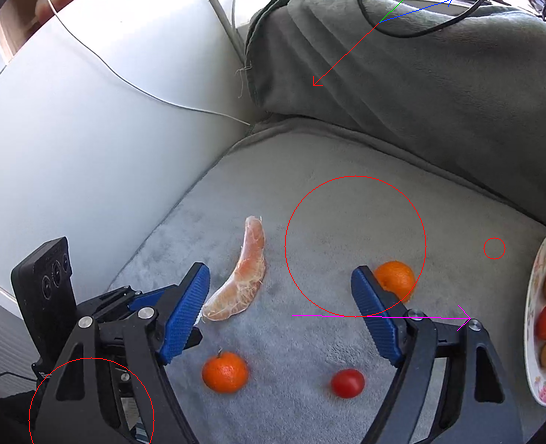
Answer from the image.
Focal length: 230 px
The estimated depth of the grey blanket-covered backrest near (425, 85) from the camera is 134 mm.
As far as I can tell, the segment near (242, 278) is 202 mm from the camera.
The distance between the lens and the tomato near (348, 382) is 127 mm.
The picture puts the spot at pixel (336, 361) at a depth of 153 mm.
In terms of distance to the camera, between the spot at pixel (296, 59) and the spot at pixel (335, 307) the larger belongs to the spot at pixel (296, 59).
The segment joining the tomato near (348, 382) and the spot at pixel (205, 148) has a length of 372 mm.
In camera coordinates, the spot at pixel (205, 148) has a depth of 359 mm.
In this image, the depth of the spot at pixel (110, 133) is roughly 239 mm.
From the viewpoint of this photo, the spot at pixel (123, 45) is 186 mm away.
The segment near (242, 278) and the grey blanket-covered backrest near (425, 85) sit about 236 mm from each other.
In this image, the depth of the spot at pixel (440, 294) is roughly 146 mm.
